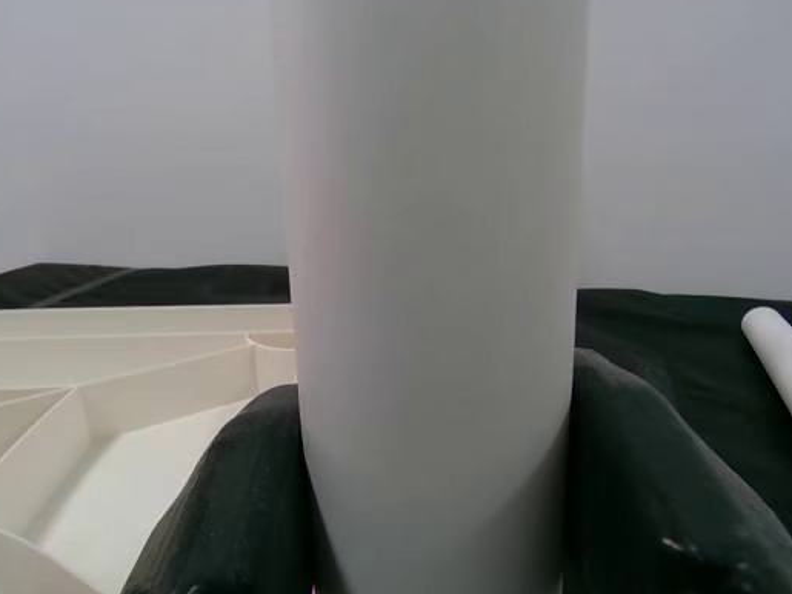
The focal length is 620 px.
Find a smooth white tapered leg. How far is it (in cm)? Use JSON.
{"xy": [435, 93], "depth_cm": 5.9}
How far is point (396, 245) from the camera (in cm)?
6.2
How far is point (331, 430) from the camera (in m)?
0.07
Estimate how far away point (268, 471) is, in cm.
6.7
